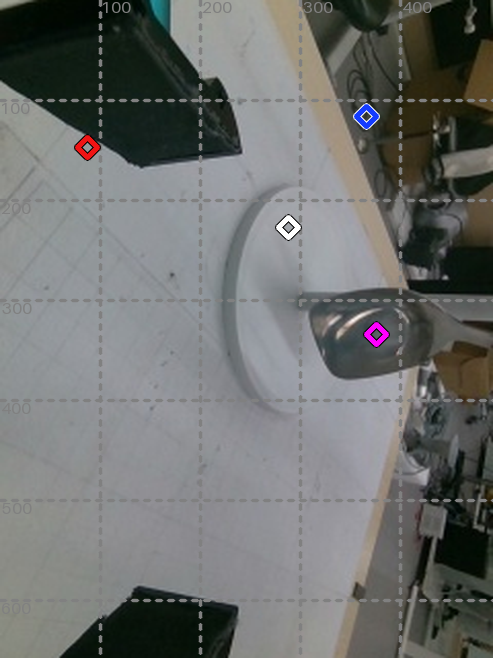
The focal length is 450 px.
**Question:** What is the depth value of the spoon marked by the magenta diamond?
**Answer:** 0.34 metres

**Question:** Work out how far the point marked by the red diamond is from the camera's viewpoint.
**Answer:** 0.25 metres

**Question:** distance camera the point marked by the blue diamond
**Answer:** 1.99 metres

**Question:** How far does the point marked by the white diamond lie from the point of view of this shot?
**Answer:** 0.39 metres

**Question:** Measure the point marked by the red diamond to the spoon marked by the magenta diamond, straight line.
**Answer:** 0.23 metres

